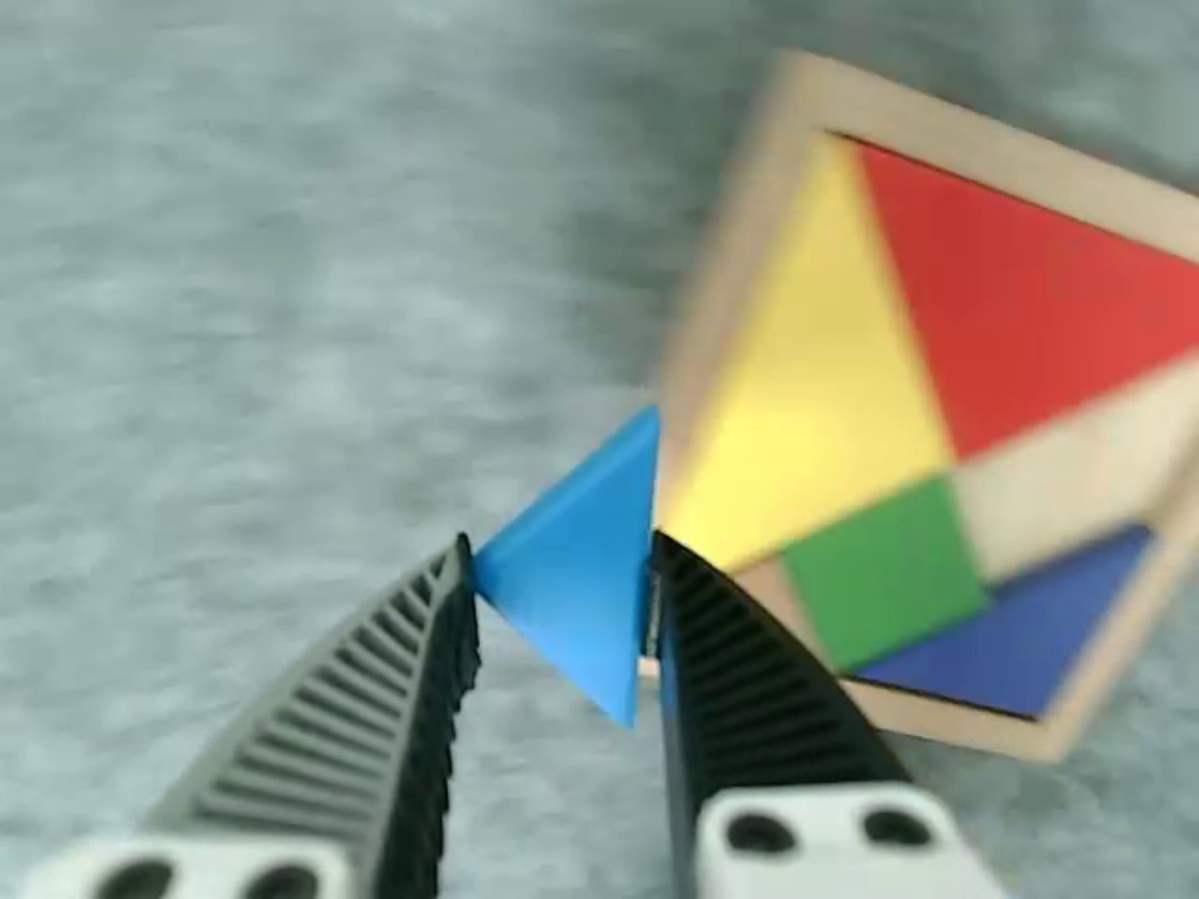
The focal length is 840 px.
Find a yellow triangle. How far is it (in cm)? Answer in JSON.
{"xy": [821, 422], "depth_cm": 16.1}
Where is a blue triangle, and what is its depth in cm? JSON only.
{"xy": [564, 572], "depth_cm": 11.7}
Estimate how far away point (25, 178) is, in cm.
15.0
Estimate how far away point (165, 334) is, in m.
0.161
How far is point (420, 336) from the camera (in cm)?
16.1
